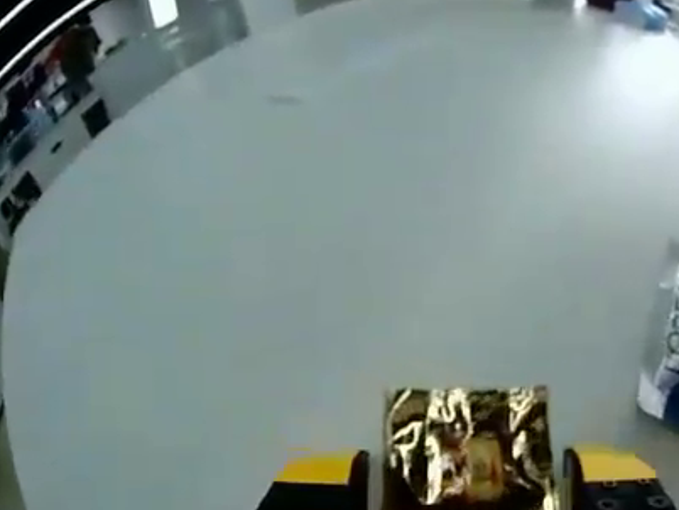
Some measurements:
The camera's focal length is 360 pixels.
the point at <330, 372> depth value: 0.145 metres
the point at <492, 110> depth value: 0.255 metres
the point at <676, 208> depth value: 0.148 metres
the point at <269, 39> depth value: 0.669 metres
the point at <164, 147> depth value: 0.381 metres
